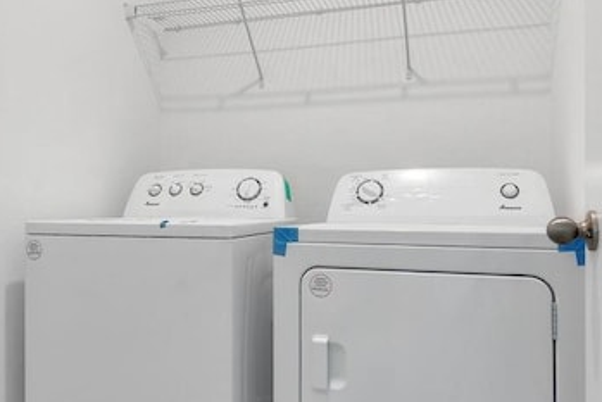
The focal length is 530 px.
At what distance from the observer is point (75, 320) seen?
1414 mm

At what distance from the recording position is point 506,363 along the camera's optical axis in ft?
3.72

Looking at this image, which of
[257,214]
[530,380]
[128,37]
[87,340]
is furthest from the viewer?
[128,37]

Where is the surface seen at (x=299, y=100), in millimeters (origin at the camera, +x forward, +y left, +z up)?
(2219, 13, 395)

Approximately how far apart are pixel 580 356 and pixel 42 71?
1.65m

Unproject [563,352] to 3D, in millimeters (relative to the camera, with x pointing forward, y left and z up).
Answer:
(1110, -545, -320)

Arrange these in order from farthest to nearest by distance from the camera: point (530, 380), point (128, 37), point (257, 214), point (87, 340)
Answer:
point (128, 37)
point (257, 214)
point (87, 340)
point (530, 380)

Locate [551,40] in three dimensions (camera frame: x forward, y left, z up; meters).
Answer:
(1.97, -0.86, 0.54)

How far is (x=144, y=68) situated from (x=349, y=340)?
5.18 feet

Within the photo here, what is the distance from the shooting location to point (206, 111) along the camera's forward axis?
2.33 m

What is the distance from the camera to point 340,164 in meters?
2.14

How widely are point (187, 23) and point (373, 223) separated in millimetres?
1267

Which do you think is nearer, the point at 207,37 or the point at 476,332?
the point at 476,332

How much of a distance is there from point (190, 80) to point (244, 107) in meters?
0.29

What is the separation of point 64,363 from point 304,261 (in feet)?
2.44

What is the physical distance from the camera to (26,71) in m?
1.60

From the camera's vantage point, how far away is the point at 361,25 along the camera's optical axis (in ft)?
7.16

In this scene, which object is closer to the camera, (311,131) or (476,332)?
(476,332)

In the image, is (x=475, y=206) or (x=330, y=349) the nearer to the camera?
(x=330, y=349)

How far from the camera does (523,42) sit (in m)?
2.01

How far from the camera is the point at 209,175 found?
193 cm

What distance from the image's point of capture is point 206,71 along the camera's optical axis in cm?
234

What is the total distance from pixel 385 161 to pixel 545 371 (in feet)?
3.68
